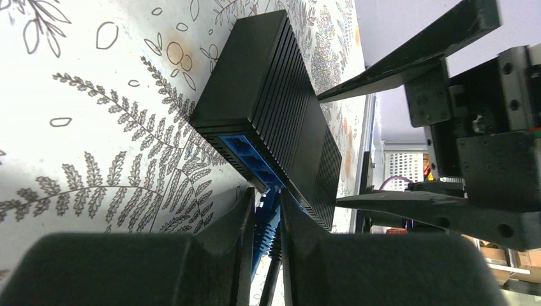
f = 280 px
1. Estimate depth: pixel (x=261, y=92).
It's 11.0 cm away.
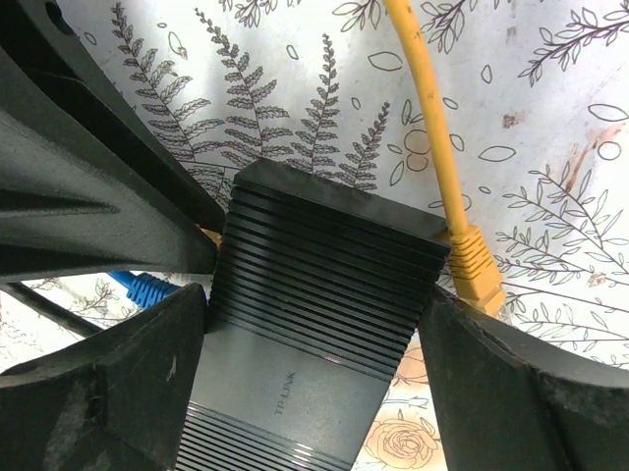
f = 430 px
2. Estimate depth: pixel (x=11, y=147).
It's 10.7 cm away.
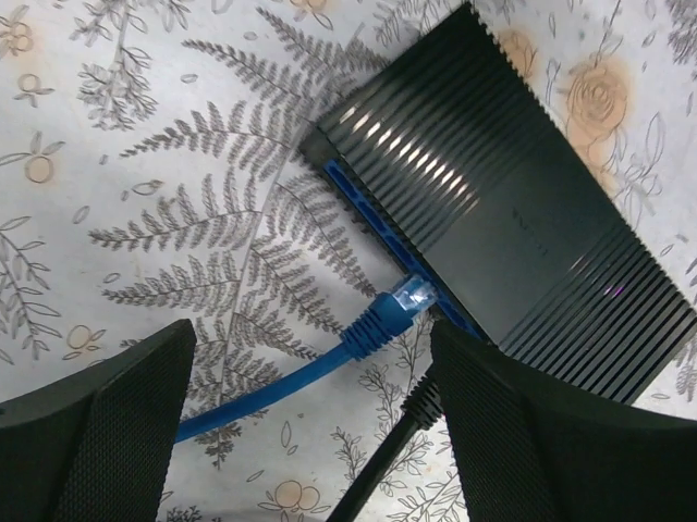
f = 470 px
3. Estimate depth: pixel (x=119, y=25).
It's 15.0 cm away.
